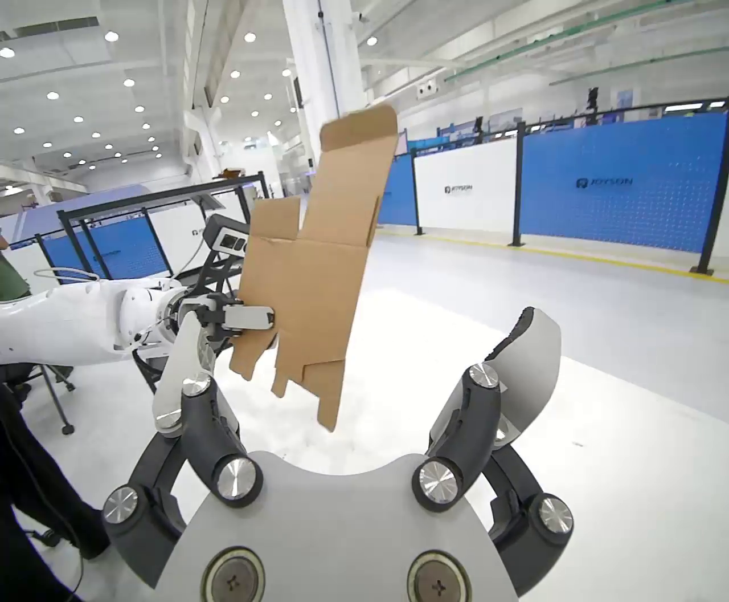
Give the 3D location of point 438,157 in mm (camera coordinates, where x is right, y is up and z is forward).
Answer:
(1050, 1556, 3187)

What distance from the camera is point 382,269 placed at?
9.449 ft

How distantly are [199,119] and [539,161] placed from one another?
5394 millimetres

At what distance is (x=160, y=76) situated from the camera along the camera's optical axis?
13.738 feet

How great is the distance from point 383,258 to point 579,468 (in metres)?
3.005

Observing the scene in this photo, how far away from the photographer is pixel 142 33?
3313mm

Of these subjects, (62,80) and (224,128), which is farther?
(224,128)

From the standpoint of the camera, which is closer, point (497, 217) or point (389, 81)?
point (497, 217)

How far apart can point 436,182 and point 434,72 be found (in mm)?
2722

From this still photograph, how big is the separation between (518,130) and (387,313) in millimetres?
2745

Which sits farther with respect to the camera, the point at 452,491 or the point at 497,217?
the point at 497,217

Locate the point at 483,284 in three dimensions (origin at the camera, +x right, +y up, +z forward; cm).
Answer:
(109.6, 4.2, 220.9)

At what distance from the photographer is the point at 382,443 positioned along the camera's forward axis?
0.344m

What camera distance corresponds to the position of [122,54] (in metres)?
3.490

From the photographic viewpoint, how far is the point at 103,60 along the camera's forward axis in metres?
3.421

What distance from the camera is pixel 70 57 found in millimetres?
3117

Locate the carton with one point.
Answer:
(318, 285)

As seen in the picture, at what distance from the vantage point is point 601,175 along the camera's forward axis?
202.2 cm
